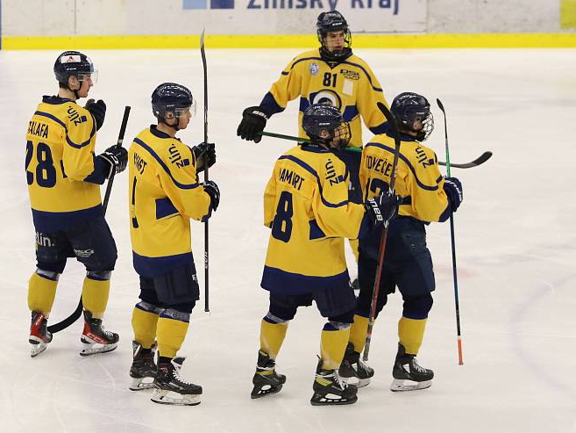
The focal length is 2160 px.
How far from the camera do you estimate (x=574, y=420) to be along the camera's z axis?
8.13m

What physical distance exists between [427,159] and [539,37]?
2202 centimetres

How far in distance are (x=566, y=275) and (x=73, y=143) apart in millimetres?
3848

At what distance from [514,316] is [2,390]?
9.51 feet

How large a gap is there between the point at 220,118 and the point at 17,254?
7.80 meters

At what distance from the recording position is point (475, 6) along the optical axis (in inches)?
1176

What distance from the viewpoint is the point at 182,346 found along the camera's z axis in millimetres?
9668

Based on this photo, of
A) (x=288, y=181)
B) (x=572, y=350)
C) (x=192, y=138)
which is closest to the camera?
(x=288, y=181)

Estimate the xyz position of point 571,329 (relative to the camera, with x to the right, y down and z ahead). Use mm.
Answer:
(1324, 529, 10121)

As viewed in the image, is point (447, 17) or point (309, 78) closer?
point (309, 78)

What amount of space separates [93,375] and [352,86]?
256cm

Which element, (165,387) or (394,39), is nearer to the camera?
(165,387)

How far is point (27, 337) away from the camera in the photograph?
9.90 metres

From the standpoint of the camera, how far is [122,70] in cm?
2567

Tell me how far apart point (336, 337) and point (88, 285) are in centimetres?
161

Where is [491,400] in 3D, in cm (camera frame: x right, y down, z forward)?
(80, 72, 850)

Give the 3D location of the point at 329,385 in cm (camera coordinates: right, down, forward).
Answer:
(16, 65, 835)

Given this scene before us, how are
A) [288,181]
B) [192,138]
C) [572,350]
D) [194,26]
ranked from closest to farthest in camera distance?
[288,181] < [572,350] < [192,138] < [194,26]

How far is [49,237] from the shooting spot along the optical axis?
367 inches

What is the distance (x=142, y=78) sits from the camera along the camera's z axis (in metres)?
24.5

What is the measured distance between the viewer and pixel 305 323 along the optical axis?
10.3m

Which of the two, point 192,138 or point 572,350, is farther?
point 192,138

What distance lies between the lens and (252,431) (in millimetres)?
7870
